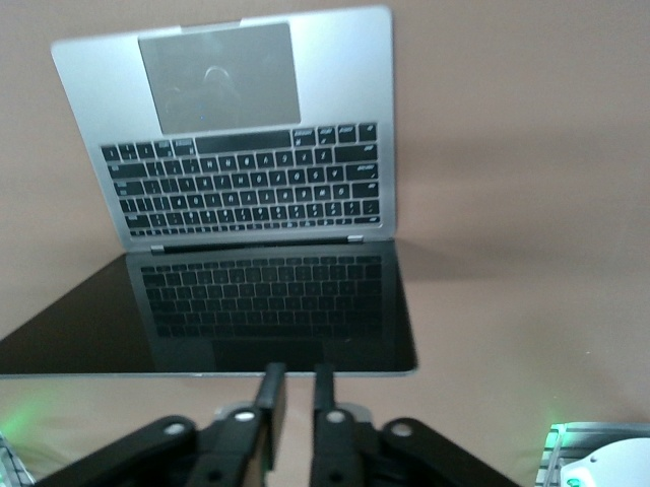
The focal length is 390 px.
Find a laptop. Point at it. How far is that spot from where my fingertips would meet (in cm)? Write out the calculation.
Where the fingertips would meet: at (301, 388), depth ≈ 16.4 cm
Laptop: at (240, 137), depth ≈ 37.3 cm
Ahead = object depth - fingertip depth = 37.3 - 16.4 = 20.9 cm
Right of the fingertips ≈ -7.2 cm
Down from the fingertips ≈ -16.2 cm
Distance = √(ahead² + right² + down²) = √(20.9² + (-7.2)² + (-16.2)²) = 27.4 cm
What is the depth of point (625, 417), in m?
0.509
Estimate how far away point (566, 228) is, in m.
0.400
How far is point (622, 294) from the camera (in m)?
0.429
